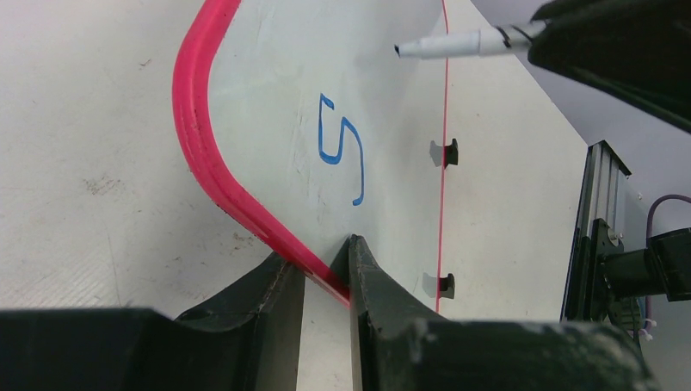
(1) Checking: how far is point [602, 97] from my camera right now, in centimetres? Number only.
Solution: 67.2
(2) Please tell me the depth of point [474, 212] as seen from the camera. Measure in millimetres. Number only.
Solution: 433
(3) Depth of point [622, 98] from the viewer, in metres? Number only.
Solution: 0.126
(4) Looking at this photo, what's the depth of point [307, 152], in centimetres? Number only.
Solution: 11.6
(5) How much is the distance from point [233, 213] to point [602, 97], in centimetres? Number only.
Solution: 78.2
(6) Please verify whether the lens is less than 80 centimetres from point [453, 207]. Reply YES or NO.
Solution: YES
